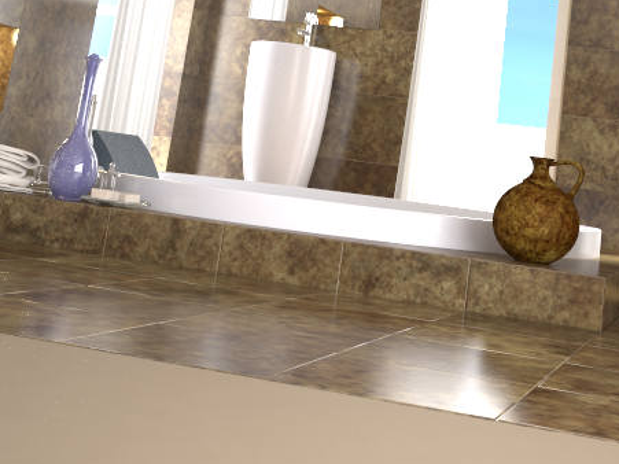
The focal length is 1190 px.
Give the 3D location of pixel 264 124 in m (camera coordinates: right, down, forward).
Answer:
(-0.24, -0.54, 6.23)

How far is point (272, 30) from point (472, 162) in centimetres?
137

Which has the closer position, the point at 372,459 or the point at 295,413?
the point at 372,459

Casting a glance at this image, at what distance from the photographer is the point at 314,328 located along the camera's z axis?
2.40 meters

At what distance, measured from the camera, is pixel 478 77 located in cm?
626

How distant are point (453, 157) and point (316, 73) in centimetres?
84

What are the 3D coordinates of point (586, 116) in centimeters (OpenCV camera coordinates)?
(142, -56, 610)

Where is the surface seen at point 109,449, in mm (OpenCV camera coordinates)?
(-196, 204, 1317)

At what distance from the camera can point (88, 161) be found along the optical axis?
3.48 meters

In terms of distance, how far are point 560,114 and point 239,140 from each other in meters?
1.77

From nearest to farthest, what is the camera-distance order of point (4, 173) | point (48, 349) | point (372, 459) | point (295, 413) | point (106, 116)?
point (372, 459), point (295, 413), point (48, 349), point (4, 173), point (106, 116)

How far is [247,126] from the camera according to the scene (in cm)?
631

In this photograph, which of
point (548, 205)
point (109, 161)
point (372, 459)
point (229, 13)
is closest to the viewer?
point (372, 459)

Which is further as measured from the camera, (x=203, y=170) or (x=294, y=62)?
(x=203, y=170)

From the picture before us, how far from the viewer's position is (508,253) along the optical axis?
321cm

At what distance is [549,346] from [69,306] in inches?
37.5

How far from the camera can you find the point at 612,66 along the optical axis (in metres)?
6.05

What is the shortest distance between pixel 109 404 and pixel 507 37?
20741 millimetres

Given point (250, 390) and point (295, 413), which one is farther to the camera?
point (250, 390)

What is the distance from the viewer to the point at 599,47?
6068 mm

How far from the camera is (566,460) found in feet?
4.92

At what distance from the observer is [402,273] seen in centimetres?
312

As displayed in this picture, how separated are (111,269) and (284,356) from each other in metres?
1.11
